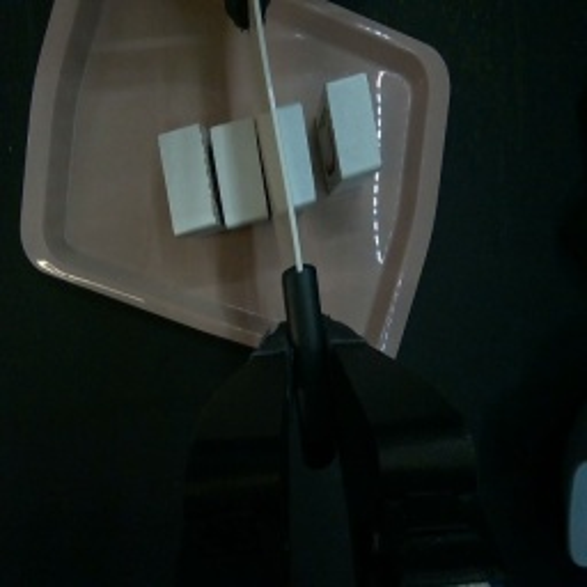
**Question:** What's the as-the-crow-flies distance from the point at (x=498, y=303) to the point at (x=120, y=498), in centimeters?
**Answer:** Approx. 26.6 cm

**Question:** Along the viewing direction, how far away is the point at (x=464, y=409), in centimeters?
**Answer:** Approx. 24.3 cm

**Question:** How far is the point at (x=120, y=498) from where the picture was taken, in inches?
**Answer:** Approx. 8.7 in

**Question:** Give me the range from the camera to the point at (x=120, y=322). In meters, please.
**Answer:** Approx. 0.224 m

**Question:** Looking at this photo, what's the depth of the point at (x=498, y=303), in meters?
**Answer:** Approx. 0.247 m

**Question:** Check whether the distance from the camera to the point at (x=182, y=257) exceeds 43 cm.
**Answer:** No

